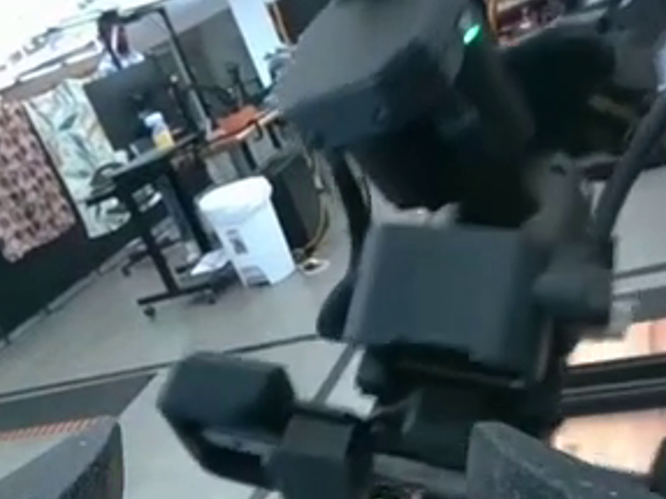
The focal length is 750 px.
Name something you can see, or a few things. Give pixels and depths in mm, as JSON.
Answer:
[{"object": "white bin", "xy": [242, 228], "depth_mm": 4493}]

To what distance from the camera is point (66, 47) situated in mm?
5463

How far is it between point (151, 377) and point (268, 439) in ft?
12.466

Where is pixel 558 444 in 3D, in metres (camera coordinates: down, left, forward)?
(0.195, -0.221, 0.768)

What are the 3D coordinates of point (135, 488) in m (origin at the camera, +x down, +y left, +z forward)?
(0.945, 0.782, 2.834)

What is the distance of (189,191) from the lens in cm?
499.1

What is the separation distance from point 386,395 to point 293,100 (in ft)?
0.315

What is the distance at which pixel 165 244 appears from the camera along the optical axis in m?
5.409

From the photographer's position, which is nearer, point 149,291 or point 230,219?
point 230,219

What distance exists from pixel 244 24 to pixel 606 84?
18.638 ft

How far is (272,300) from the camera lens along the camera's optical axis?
4305 mm

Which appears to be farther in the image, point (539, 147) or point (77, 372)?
point (77, 372)

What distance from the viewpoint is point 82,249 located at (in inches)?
231.48

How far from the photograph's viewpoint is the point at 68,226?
568.8 cm

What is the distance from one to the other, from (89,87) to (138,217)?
864 millimetres

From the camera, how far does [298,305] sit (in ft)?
13.335

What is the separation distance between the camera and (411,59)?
223 mm

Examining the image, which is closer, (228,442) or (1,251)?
(228,442)
